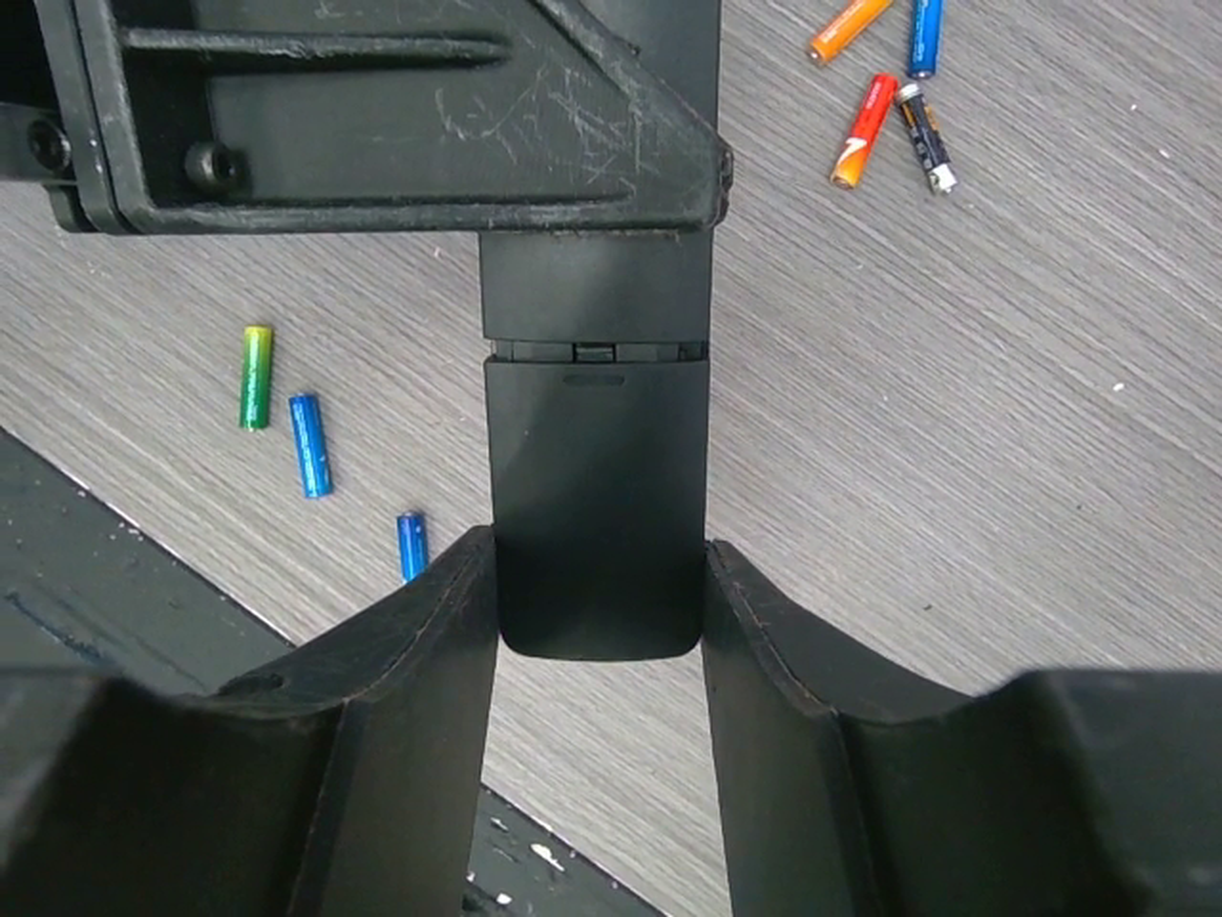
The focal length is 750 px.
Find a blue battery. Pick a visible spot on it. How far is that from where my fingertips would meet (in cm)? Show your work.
Where the fingertips would meet: at (599, 548), depth: about 14.9 cm
Blue battery: at (302, 405), depth: about 30.7 cm
Ahead = object depth - fingertip depth = 30.7 - 14.9 = 15.8 cm
Right of the fingertips: about -12.6 cm
Down from the fingertips: about -3.9 cm
Total distance = sqrt(ahead^2 + right^2 + down^2) = sqrt(15.8^2 + (-12.6)^2 + (-3.9)^2) = 20.6 cm
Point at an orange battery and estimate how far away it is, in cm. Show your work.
Position in the image: (875, 104)
Edge pixels: (842, 185), (886, 75)
Size in pixels = sqrt((886 - 842)^2 + (185 - 75)^2) = 118 px
Actual size: about 4.4 cm
Depth = focal length * actual size / size in pixels = 750 * 4.4 / 118 = 28.0 cm
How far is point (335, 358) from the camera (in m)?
0.313
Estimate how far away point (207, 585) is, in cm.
32.4
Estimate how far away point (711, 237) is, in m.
0.119
